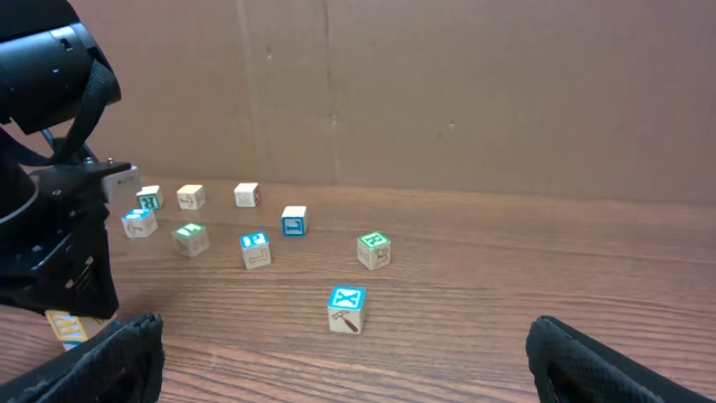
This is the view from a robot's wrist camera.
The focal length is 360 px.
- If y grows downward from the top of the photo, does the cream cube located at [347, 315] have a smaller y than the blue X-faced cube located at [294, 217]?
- no
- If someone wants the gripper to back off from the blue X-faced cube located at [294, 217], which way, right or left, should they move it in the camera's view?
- right
